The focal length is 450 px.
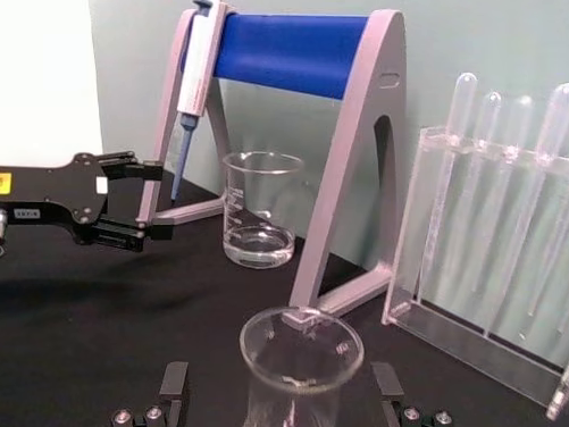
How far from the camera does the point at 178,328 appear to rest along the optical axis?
39.7 cm

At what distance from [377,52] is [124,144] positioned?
2.442 feet

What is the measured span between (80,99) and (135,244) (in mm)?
789

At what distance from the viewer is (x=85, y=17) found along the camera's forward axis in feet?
3.094

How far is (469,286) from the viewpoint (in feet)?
1.449

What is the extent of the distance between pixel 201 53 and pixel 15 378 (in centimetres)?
35.7

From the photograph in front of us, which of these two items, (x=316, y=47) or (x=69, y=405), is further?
(x=316, y=47)

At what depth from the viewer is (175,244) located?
55.4 centimetres

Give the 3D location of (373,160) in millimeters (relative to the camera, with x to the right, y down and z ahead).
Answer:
(96, -57, 497)

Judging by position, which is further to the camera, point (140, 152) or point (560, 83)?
point (140, 152)

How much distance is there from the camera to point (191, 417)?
0.997ft

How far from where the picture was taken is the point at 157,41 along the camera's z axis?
779 mm

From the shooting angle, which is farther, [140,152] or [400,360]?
[140,152]

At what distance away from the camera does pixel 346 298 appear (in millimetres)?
444

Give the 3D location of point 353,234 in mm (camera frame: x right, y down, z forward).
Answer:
(82, 26, 542)

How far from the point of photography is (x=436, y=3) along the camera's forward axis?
0.416 m

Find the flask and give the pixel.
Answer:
(296, 410)

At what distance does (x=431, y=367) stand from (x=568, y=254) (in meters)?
0.144
